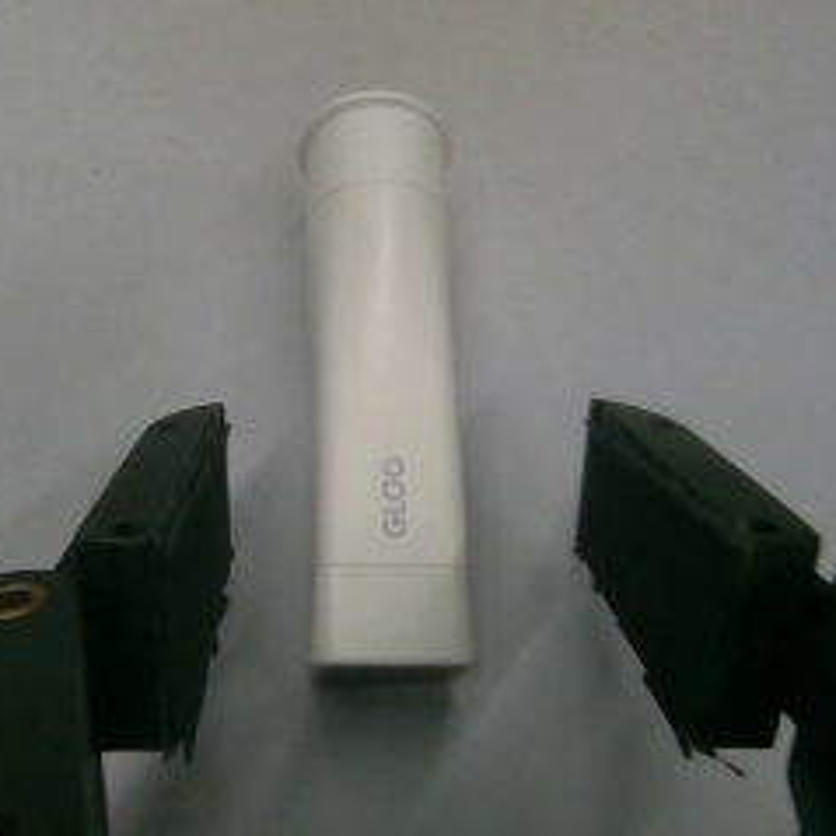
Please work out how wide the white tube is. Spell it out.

Nineteen millimetres.

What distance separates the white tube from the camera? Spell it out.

One hundred twenty millimetres.

